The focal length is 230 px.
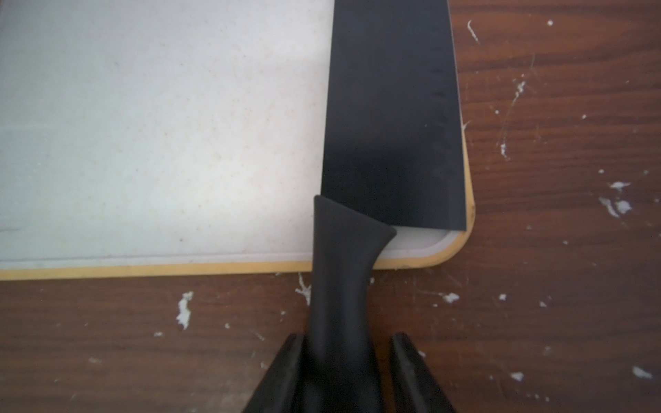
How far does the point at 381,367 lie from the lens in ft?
0.322

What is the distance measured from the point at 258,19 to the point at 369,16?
0.216 ft

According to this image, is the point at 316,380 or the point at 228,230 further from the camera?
the point at 228,230

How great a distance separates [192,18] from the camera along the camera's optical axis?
5.49 inches

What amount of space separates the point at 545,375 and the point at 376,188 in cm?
10.0

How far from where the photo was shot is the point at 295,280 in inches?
4.20

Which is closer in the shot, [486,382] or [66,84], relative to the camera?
[486,382]

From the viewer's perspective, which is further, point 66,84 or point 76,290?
point 66,84

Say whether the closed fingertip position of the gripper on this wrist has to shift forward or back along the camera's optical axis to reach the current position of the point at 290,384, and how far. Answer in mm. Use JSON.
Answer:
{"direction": "back", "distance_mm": 23}

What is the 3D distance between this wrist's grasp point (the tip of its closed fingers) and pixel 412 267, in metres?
0.042

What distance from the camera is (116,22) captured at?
140mm

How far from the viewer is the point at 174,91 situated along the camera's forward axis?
12.8 centimetres

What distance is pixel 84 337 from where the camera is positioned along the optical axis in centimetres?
10.4

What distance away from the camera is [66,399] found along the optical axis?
0.325 feet

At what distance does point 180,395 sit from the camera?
0.098m

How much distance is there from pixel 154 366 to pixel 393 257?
0.373 feet

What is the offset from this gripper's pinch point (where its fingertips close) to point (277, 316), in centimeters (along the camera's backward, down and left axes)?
(-0.8, -0.5, 2.8)

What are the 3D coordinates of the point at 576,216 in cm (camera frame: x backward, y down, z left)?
(-11.1, 0.5, -11.4)

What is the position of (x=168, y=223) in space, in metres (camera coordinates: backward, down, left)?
(-0.112, 0.008, 0.082)

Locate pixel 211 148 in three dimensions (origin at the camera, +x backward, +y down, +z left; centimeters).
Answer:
(-12.0, -2.8, 6.6)

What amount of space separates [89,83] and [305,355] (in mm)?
180

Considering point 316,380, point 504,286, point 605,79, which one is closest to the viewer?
point 316,380

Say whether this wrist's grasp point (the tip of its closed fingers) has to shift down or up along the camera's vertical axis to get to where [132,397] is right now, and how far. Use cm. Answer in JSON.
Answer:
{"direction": "down", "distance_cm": 2.5}

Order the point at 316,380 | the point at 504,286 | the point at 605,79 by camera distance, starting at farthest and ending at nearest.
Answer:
the point at 605,79
the point at 504,286
the point at 316,380

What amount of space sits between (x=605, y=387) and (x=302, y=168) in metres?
0.155

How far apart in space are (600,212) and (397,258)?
10.2 centimetres

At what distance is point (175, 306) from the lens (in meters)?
0.106
